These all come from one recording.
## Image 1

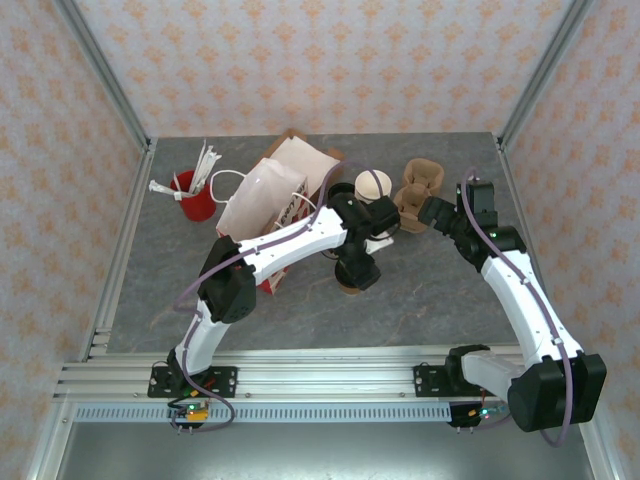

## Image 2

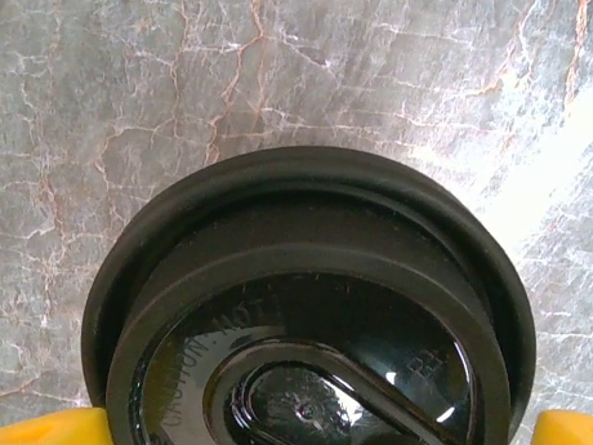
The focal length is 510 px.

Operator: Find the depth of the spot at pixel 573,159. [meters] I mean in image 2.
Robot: 0.173 m
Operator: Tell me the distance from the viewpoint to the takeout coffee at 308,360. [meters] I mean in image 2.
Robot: 0.091 m
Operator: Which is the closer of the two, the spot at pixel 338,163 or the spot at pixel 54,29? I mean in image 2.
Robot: the spot at pixel 338,163
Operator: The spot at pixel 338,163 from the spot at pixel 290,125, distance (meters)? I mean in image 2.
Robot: 0.085 m
